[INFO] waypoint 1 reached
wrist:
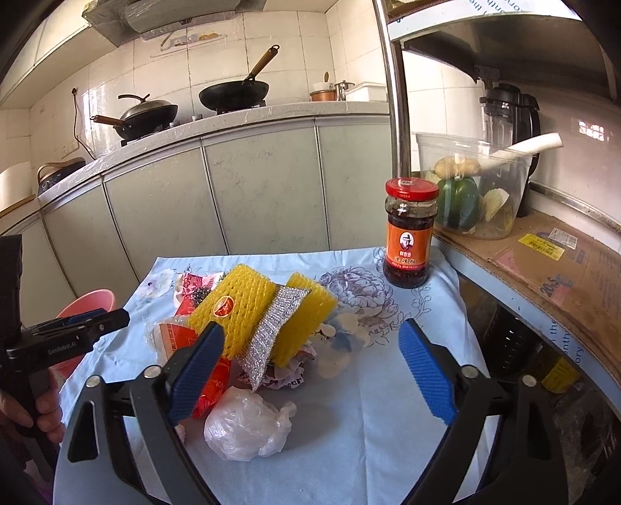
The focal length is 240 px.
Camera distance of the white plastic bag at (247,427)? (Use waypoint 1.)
Depth: 4.9 in.
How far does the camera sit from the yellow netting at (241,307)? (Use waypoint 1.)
It's about 7.2 in away.
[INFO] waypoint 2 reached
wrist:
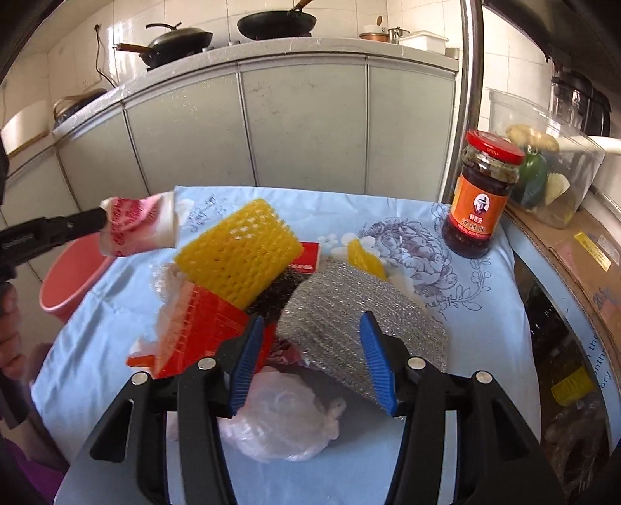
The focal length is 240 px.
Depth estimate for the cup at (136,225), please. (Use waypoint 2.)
It's 6.4 in away.
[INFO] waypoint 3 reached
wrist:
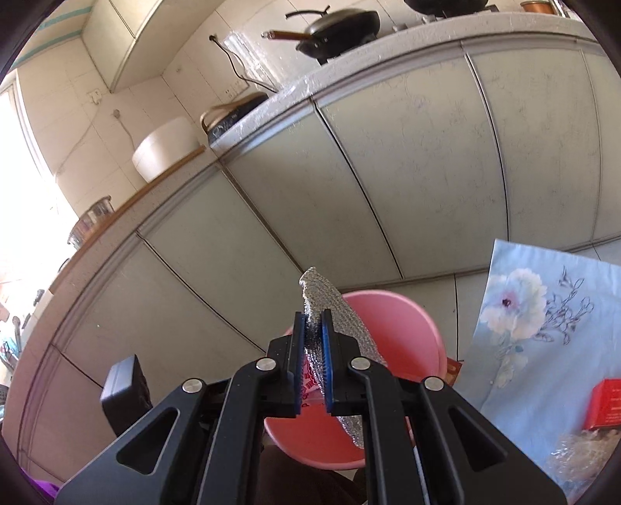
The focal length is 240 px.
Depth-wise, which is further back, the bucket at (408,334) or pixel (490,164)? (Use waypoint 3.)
It would be pixel (490,164).
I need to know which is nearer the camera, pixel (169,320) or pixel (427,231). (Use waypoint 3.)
Going with pixel (169,320).
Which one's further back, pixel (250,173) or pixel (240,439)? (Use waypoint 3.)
Probably pixel (250,173).
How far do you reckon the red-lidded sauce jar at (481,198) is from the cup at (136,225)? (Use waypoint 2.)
Around 12.5 in, point to point.
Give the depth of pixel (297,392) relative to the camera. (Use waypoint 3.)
Estimated at 2.7 in.
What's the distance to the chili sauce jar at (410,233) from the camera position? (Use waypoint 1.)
10.3 in from the camera.
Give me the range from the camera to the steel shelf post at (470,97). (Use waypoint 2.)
Maybe 10.0 in.
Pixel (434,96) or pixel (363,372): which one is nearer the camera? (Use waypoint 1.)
Looks like pixel (363,372).
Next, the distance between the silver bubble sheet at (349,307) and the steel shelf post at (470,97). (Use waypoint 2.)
It's about 14.9 in.
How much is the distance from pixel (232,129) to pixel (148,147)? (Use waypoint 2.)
It's about 11.5 in.
